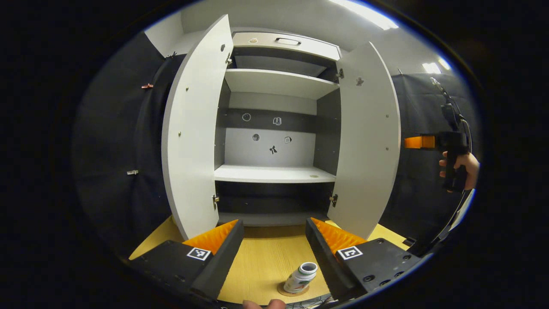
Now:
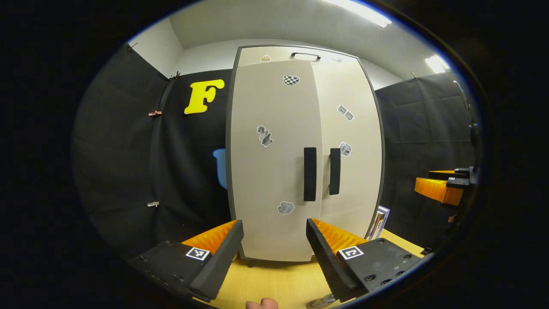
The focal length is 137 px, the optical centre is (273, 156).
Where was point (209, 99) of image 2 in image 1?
hidden
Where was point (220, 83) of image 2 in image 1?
hidden
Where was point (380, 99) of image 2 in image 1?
hidden
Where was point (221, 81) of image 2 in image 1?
hidden
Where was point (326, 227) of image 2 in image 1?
on the gripper
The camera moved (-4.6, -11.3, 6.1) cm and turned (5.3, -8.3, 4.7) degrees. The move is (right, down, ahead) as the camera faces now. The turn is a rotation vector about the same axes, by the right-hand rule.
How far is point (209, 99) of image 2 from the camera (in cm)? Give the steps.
In image 1: hidden, so can't triangulate
Depth by eye: about 87.1 cm
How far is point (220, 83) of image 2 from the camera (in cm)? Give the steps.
In image 1: hidden, so can't triangulate
Depth by eye: about 88.7 cm
